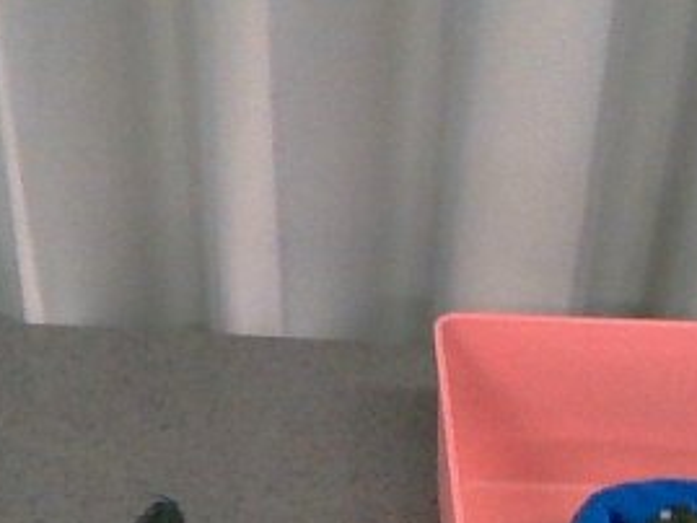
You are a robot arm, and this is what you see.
Prompt: Relative to the camera, is the surface at (221, 164) nearer than the surface at (387, 485)?
Response: no

Prompt: Please report the distance between the lens and the surface at (452, 500). Report lengths in cm.
Response: 40.9

Prompt: dist the surface at (452, 500) to the surface at (529, 24) in cm?
Response: 30.2

Prompt: Depth of the surface at (278, 73) from the viewer in cm?
Response: 61.6

Prompt: Determine the distance from the surface at (560, 262) to the surface at (278, 73). Report lengths in cm.
Response: 21.7

Prompt: How much distance separates the camera from the surface at (387, 154) in cm?
Response: 65.5

